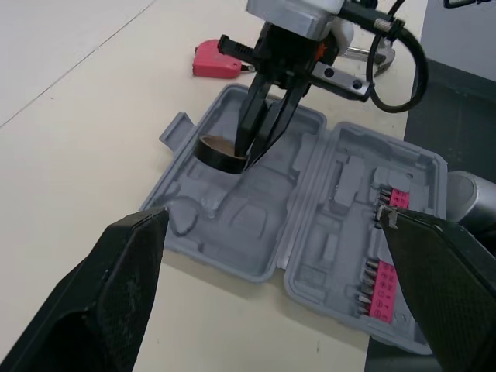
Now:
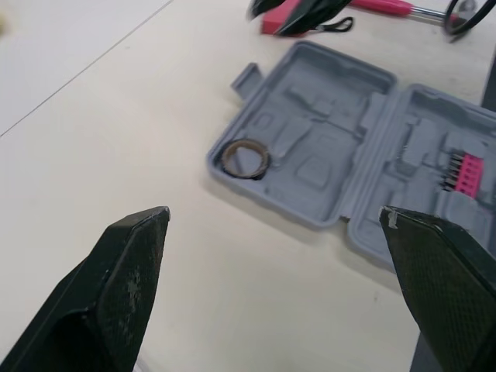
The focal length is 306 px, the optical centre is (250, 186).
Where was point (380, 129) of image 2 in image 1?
[311, 171]
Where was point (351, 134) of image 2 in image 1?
[285, 177]
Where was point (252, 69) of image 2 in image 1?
[181, 118]
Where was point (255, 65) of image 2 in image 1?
[184, 114]
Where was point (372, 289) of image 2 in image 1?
[314, 339]
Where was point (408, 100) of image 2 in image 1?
[336, 138]
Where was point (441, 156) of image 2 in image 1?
[371, 192]
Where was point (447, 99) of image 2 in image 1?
[372, 135]
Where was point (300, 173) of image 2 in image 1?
[235, 223]
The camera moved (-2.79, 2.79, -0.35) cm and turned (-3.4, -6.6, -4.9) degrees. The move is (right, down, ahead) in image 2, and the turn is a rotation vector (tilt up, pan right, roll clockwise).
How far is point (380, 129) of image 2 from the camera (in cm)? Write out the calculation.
Same point in image 1: (311, 171)
Lens distortion: small
Corrected for the turn = (311, 171) rotated by (3.4, 6.6, 4.9) degrees = (351, 159)
Shift in y = 159 - 129 = 30 px
Pixels from centre = 159 - 186 = -27 px
Depth = (focal length × move down - pixels from centre × move ahead) / shift = (306 × 2.79 - (-27) × (-0.35)) / 30 = (853.74 - 9.45) / 30 = 844.29 / 30 = 28.1 cm
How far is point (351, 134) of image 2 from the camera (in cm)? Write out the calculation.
Same point in image 1: (285, 177)
Lens distortion: small
Corrected for the turn = (285, 177) rotated by (3.4, 6.6, 4.9) degrees = (323, 163)
Shift in y = 163 - 134 = 29 px
Pixels from centre = 163 - 186 = -23 px
Depth = (focal length × move down - pixels from centre × move ahead) / shift = (306 × 2.79 - (-23) × (-0.35)) / 29 = (853.74 - 8.05) / 29 = 845.69 / 29 = 29.2 cm
